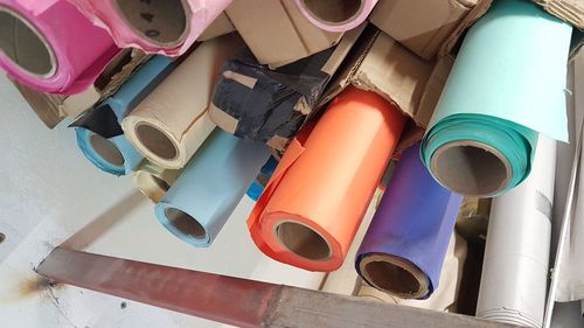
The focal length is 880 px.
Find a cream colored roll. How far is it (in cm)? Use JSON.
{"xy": [180, 106], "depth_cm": 87.1}
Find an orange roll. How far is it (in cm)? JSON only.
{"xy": [327, 183], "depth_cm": 81.7}
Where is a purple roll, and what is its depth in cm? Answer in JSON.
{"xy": [409, 232], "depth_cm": 85.4}
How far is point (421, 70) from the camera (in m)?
0.899
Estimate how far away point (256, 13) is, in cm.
84.3
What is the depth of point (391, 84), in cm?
87.5
